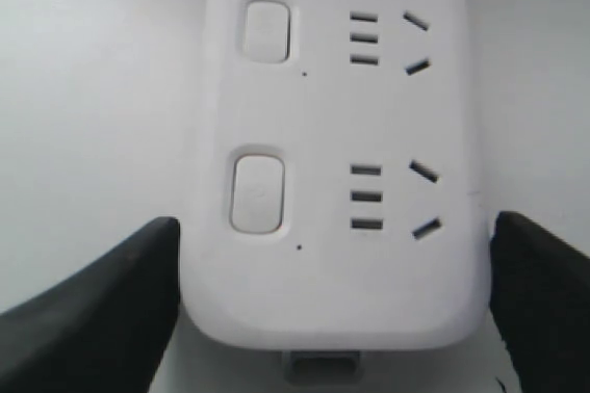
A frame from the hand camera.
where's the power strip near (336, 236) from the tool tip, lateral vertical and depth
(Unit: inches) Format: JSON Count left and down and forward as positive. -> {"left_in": 0.0, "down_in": -0.4, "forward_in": 0.0}
